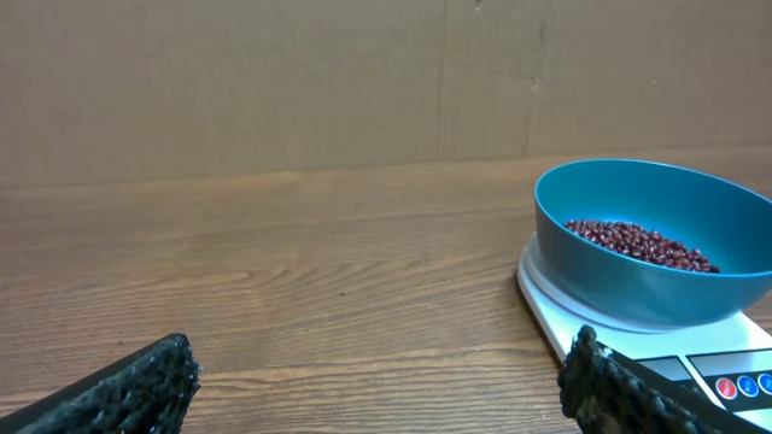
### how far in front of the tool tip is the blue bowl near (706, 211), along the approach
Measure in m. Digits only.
0.224

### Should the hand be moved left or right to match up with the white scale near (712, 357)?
right

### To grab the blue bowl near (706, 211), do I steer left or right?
right

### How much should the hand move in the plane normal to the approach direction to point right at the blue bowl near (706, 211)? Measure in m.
right 0.266 / down 0.065

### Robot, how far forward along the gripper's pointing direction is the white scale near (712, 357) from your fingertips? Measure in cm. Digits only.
12.4

